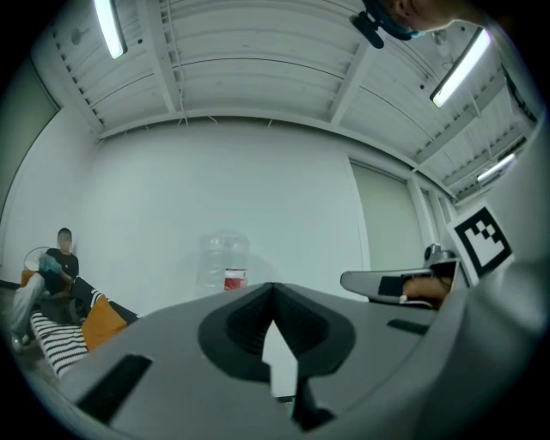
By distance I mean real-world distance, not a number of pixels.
How far does point (295, 176) sit from point (325, 155)? No need to be exact. Write numbers in words.
Answer: fifty-two centimetres
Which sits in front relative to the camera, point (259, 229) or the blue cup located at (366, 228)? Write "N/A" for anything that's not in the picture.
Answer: N/A
Could you estimate how far point (182, 258) is from the camera? No need to be exact. Write numbers in words.
Answer: seventy-six centimetres
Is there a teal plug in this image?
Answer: no
distance camera the bottle located at (224, 257)
No need to be exact. Write numbers in words. Write "N/A" for anything that's not in the picture.
Answer: fifty-six centimetres
